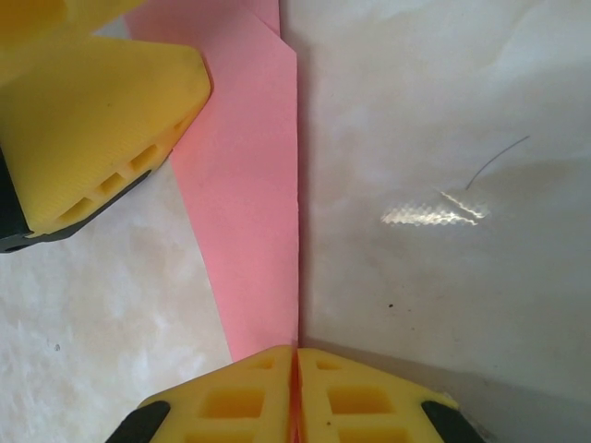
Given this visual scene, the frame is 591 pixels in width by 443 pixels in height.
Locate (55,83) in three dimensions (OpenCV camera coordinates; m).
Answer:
(-0.057, -0.034, 0.085)

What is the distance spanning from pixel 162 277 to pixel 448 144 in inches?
3.89

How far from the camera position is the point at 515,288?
67 mm

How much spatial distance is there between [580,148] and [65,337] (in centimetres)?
19.9

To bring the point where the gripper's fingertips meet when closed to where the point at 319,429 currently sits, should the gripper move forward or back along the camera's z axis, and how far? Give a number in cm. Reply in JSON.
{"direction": "back", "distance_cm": 3.8}

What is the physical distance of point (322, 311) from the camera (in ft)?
0.295

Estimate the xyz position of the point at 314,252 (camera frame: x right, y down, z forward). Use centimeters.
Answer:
(0.5, 0.7, 9.1)

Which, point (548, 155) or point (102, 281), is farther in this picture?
point (102, 281)

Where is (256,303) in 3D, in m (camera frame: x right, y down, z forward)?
(-0.011, 0.022, 0.102)

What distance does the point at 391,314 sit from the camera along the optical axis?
0.081m

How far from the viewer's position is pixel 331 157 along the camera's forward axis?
87 millimetres

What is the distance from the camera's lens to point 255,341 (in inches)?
4.03

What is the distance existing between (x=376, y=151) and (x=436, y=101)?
0.052 feet

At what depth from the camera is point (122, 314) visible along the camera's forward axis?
0.458 feet

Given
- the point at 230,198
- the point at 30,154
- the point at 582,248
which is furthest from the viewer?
the point at 230,198

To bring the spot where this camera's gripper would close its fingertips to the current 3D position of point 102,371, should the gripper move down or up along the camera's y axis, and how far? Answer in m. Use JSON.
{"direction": "down", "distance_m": 0.025}

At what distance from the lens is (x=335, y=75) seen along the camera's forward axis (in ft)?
0.282

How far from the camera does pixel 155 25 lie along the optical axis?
118 mm

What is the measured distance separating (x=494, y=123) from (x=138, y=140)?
0.265ft

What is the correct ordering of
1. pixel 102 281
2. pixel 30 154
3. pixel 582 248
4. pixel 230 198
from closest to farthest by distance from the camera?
pixel 582 248 → pixel 30 154 → pixel 230 198 → pixel 102 281

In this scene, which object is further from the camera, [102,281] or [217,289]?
[102,281]

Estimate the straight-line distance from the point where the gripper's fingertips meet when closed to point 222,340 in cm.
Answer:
2.8

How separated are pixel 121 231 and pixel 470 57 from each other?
0.126 meters

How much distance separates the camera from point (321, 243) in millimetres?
90

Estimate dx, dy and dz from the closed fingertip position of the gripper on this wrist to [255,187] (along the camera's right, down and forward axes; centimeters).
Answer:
(-1.2, -4.6, 0.6)

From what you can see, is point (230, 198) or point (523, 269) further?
point (230, 198)

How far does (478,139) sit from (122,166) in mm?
85
